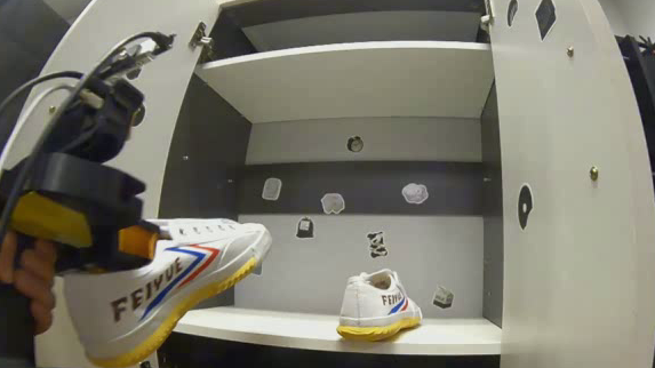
1. In terms of distance from the camera, by what margin does the surface at column 165, row 356 exceed the surface at column 558, row 223?
A. 53.0 cm
B. 28.0 cm
C. 14.8 cm
D. 7.8 cm
B
2. In terms of distance from the camera, by what margin does the surface at column 386, row 165 exceed the surface at column 175, row 159?
A. 5.5 cm
B. 25.0 cm
C. 9.2 cm
D. 15.1 cm
D
3. In terms of distance from the camera, by what margin does the surface at column 447, row 87 exceed the shelf seen at column 455, row 338?
A. 11.5 cm
B. 42.2 cm
C. 22.0 cm
D. 80.7 cm
C
4. In terms of distance from the camera, by what margin does the surface at column 168, row 186 exceed the surface at column 618, row 150?
A. 41.4 cm
B. 73.4 cm
A
5. How much is the distance from the shelf seen at column 455, row 338 to the surface at column 165, row 356?
A. 93.1 cm
B. 191.2 cm
C. 45.4 cm
C
